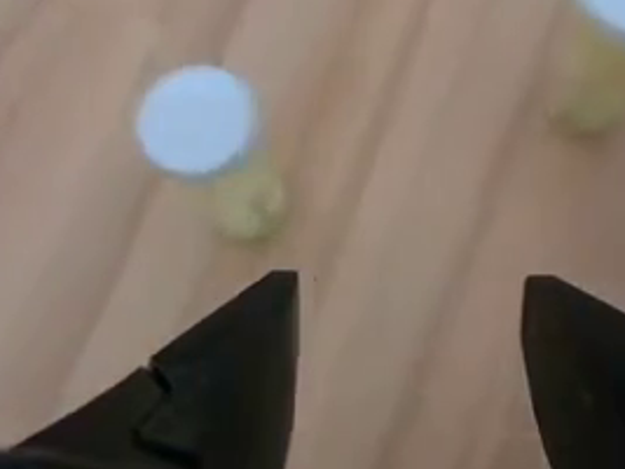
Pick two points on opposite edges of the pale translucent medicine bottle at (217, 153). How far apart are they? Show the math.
True span: about 2.0 cm
Edges: (189, 182), (259, 113)
Apparent span = sqrt((259 - 189)^2 + (182 - 113)^2) = 98 px
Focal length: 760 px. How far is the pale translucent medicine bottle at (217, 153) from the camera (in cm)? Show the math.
Depth = focal length * true span / apparent span = 760 * 2.0 / 98 = 15.5 cm
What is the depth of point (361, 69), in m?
0.230
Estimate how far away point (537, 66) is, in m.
0.226
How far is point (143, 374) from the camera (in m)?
0.075
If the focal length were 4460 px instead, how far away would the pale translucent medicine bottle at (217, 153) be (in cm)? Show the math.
Depth = focal length * true span / apparent span = 4460 * 2.0 / 98 = 91.0 cm
